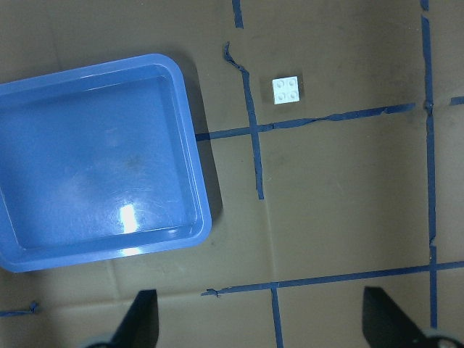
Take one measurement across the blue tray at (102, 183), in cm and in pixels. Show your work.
True span ≈ 26.4 cm
Edges: (78, 68), (108, 258)
Span in the image = √((108 - 78)² + (258 - 68)²) = 192 px
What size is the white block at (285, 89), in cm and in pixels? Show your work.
True span ≈ 3.1 cm
Edges: (284, 78), (287, 102)
Span in the image = √((287 - 284)² + (102 - 78)²) = 24 px
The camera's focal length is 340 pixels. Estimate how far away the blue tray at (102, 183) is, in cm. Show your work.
Distance from the camera = focal length · true span / span in the image = 340 · 26.4 / 192 = 46.8 cm
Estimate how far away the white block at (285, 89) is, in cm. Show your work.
Distance from the camera = focal length · true span / span in the image = 340 · 3.1 / 24 = 43.9 cm
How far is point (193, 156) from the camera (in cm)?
44.4
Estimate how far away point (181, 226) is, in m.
0.499
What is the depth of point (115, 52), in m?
0.455
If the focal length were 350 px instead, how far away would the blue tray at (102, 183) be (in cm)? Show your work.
Distance from the camera = focal length · true span / span in the image = 350 · 26.4 / 192 = 48.1 cm
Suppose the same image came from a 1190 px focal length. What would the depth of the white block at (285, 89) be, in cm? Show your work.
Distance from the camera = focal length · true span / span in the image = 1190 · 3.1 / 24 = 153.7 cm
